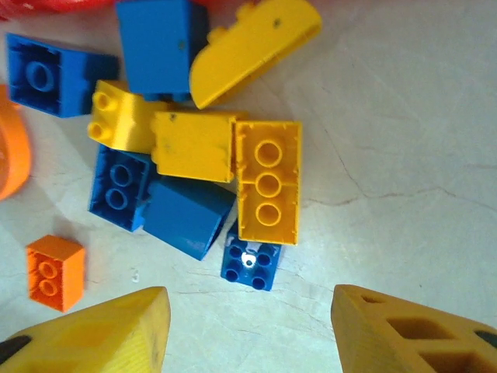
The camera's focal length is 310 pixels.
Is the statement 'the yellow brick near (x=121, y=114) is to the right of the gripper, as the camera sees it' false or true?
false
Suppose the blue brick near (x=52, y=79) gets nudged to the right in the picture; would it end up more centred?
yes
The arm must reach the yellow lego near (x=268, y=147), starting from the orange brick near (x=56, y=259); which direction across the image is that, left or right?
right
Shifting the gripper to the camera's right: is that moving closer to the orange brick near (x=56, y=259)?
no
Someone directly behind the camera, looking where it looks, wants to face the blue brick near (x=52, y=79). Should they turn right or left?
left
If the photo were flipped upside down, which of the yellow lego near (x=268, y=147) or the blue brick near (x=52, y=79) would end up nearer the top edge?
the yellow lego
